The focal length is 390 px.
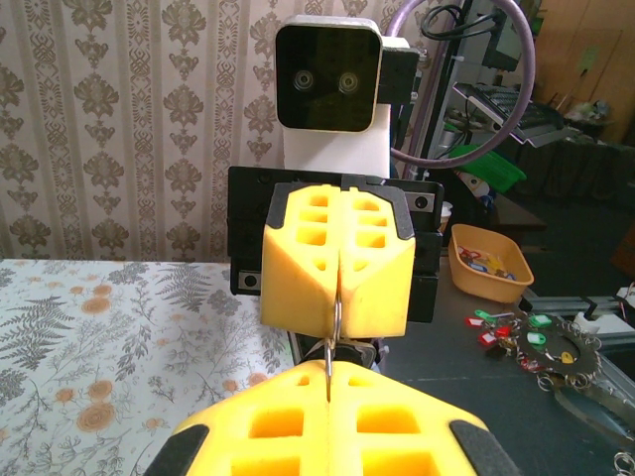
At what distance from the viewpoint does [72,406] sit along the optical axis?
46.8 centimetres

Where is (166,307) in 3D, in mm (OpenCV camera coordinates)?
(-260, 116, 647)

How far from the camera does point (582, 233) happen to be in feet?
10.78

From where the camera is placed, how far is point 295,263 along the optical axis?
0.363ft

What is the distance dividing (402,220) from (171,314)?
58.5 centimetres

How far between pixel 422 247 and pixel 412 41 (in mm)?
672

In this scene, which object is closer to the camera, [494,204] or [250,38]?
[250,38]

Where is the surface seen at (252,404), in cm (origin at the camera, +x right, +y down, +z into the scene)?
(-1.3, 3.1, 7.2)

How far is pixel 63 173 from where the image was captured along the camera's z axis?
27.58 inches

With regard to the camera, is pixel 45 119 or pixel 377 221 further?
pixel 45 119

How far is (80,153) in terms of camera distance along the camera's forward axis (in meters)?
0.69

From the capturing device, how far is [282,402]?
0.236ft

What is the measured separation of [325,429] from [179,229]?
79.9 centimetres

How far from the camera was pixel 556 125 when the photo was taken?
88.8cm

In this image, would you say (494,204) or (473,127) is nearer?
(473,127)

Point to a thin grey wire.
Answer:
(334, 342)

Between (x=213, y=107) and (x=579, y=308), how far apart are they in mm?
862

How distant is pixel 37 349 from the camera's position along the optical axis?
0.53 metres
